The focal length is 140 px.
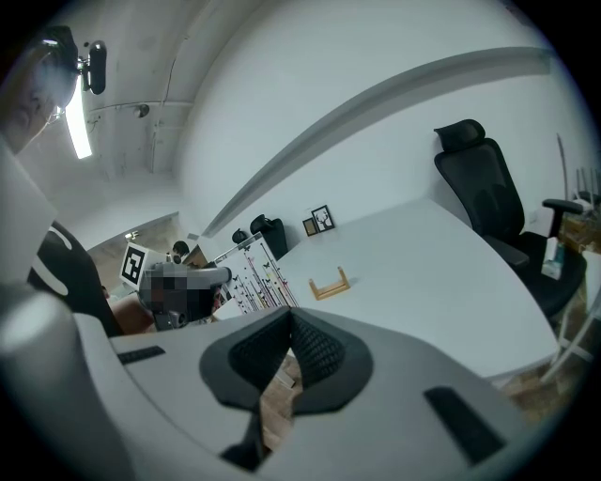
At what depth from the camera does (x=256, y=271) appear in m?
0.21

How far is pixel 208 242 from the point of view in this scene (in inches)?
99.60

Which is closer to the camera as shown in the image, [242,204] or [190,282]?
[190,282]

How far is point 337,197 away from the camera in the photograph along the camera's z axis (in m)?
1.02

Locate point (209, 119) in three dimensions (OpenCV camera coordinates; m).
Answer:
(-1.006, -1.347, 1.161)

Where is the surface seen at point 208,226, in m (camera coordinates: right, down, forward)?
(-1.456, -0.198, 2.043)

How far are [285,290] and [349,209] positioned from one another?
94.8cm

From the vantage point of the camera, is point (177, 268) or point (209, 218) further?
point (209, 218)

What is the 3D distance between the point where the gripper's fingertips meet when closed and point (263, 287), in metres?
0.11

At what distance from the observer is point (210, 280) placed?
19.0cm

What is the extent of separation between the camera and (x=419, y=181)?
69.2 cm

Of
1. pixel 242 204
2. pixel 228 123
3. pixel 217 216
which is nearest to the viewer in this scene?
pixel 228 123

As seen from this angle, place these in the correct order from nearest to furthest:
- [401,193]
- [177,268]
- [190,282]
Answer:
[190,282] → [177,268] → [401,193]

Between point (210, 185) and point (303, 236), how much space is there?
1362 millimetres

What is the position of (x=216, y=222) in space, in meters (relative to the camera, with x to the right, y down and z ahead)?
(-1.272, -0.263, 2.001)

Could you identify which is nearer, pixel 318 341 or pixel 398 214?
pixel 318 341

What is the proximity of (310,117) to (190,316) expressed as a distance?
1087 mm

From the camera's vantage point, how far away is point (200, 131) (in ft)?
4.30

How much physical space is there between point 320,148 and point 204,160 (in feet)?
4.93

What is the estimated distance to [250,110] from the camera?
2.986ft

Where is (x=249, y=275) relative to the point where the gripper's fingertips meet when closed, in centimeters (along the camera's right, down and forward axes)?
(-7.1, 0.4, 10.5)

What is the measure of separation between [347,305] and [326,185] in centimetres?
92.2

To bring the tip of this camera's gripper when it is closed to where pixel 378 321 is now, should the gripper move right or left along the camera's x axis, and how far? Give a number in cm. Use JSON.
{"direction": "right", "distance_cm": 15.3}

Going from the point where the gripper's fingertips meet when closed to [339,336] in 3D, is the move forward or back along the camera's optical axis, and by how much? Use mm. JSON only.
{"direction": "back", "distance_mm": 40}

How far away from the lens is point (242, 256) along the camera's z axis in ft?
0.71

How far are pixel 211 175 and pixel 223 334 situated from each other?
1940 mm

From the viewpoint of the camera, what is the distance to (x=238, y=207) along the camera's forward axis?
165.4 cm
